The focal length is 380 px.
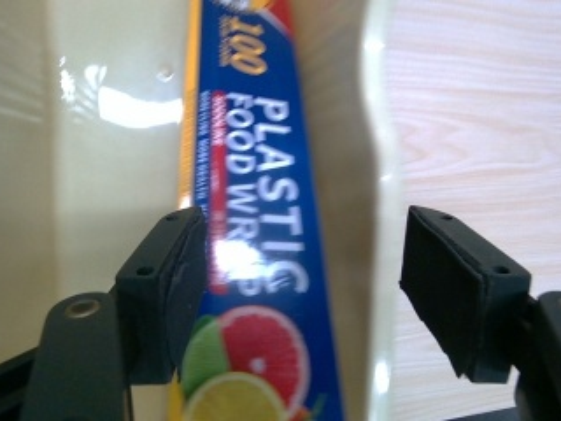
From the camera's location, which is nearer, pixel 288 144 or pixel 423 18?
pixel 288 144

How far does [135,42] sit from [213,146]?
155mm

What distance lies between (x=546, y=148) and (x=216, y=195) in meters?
0.337

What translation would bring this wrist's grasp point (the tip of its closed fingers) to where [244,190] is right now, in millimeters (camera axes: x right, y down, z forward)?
(-19, -15, 26)

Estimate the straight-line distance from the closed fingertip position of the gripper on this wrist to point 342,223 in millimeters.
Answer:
40

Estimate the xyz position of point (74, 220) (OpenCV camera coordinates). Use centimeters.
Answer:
(-13.5, 0.6, 24.5)

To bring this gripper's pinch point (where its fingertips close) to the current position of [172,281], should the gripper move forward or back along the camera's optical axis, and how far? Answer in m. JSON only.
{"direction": "back", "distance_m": 0.039}

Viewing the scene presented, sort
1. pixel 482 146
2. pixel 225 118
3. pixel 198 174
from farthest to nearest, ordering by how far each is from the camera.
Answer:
pixel 482 146 → pixel 225 118 → pixel 198 174

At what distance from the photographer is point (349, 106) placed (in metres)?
0.146

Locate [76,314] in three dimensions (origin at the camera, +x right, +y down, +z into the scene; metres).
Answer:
(-0.035, 0.018, 0.063)

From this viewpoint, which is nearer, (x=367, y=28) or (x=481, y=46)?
(x=367, y=28)

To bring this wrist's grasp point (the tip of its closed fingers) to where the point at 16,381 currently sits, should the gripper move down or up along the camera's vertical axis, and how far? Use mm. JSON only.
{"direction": "down", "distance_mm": 21}

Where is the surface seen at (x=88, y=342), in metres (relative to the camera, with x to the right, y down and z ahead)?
(-0.029, 0.020, 0.057)

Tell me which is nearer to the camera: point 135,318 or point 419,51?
point 135,318

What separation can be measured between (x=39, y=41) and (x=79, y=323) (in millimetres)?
226

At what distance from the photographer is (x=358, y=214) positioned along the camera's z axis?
14.1 centimetres

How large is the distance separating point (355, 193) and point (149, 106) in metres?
0.169

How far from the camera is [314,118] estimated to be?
167mm

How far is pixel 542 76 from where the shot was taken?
33.0cm

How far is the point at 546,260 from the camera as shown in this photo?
358 mm

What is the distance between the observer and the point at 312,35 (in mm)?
172

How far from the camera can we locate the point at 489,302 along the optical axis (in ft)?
0.238

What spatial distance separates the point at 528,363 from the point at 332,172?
100 millimetres

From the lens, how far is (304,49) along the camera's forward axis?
17.9cm

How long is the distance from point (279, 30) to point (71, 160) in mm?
156

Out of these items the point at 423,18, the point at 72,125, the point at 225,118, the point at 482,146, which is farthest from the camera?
the point at 482,146

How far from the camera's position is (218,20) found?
173 mm
